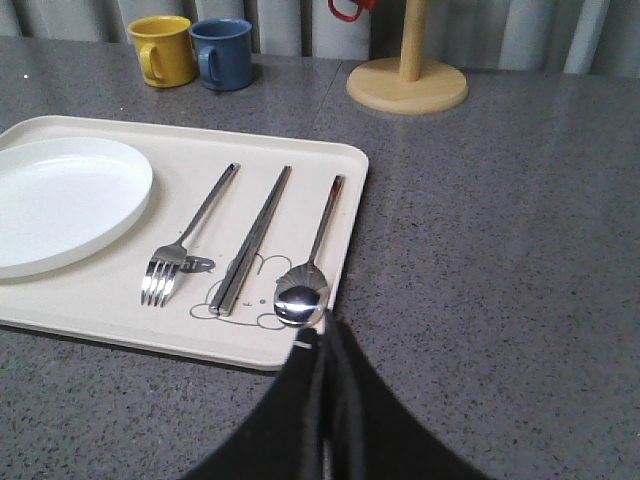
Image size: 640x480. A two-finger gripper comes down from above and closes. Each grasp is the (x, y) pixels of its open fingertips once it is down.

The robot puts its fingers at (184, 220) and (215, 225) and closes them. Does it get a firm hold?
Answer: Yes

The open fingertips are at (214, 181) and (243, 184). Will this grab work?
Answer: No

